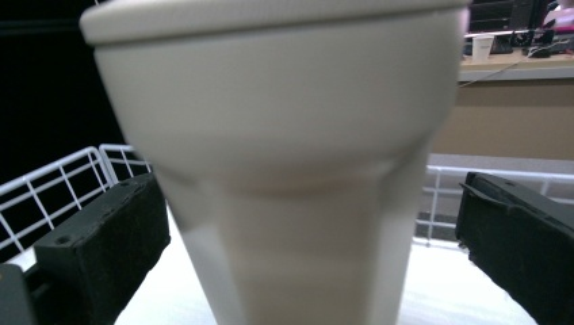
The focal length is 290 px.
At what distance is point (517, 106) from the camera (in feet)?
4.177

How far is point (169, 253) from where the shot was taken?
0.202 metres

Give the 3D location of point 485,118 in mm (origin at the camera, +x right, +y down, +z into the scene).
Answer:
(914, -205, 1335)

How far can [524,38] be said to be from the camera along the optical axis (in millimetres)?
1488

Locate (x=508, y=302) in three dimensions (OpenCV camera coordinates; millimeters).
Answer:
(110, 69, 144)

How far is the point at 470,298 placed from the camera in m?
0.148

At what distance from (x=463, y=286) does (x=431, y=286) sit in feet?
0.054

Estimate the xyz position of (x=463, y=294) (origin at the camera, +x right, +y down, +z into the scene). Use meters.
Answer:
(0.092, 0.068, 0.150)

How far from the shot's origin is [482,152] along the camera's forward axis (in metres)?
1.404

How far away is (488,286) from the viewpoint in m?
0.153

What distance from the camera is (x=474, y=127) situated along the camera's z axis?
1368mm

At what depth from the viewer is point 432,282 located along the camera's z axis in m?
0.159

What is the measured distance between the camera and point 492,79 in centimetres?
126.0
